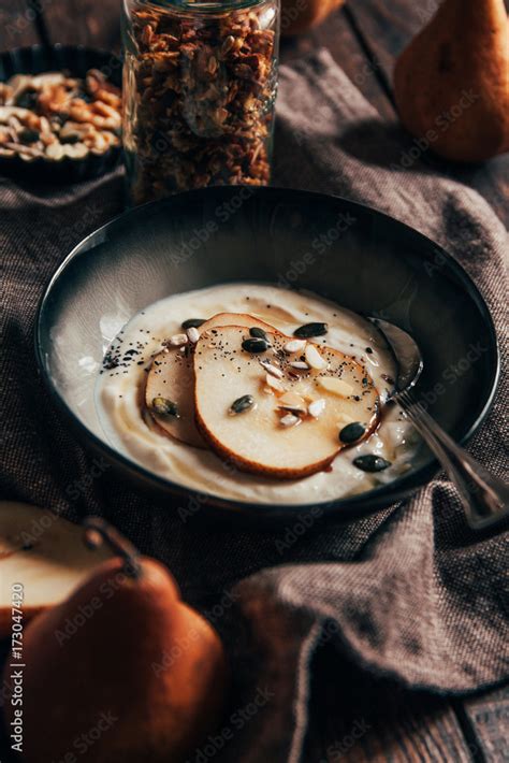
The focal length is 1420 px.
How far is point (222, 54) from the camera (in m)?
0.60
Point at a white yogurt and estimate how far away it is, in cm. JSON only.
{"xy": [207, 462], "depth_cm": 52.8}
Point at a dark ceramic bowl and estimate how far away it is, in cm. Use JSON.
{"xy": [291, 261], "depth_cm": 63.2}
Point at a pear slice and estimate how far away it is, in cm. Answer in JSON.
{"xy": [273, 405], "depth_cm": 54.3}
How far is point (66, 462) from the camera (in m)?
0.56
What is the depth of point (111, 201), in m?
0.68
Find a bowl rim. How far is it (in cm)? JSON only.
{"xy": [281, 508], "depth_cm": 48.8}
